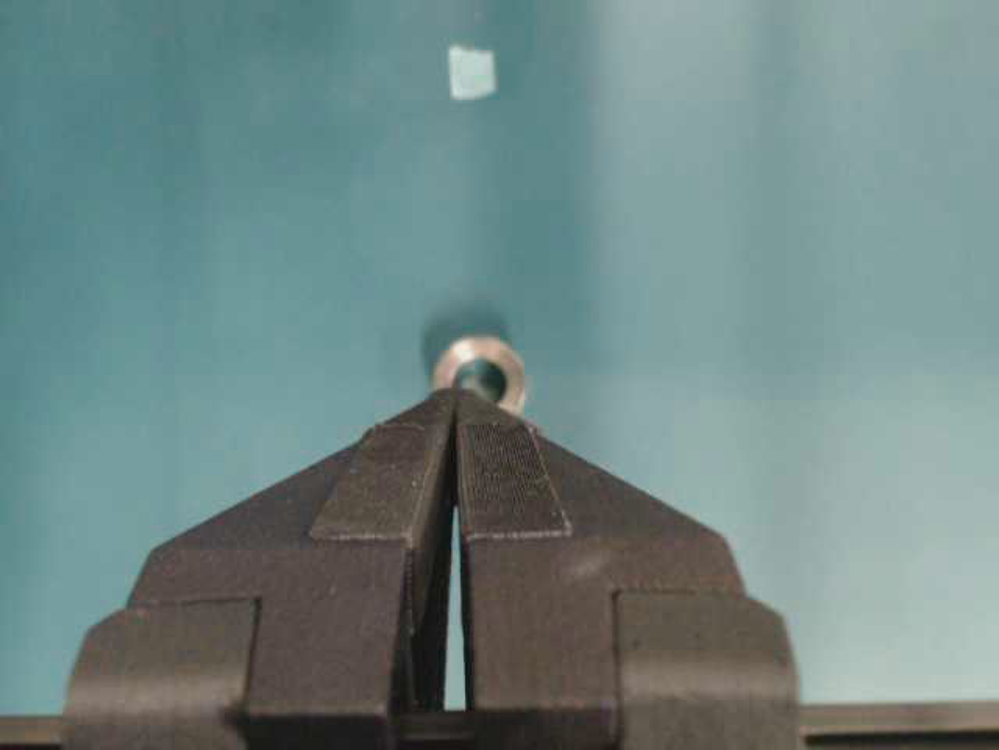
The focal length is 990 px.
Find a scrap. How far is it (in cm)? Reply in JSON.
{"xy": [472, 71], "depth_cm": 25.9}
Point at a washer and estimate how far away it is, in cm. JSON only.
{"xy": [478, 371], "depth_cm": 26.6}
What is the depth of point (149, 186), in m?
0.260
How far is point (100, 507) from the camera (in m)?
0.266
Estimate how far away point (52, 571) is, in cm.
26.7
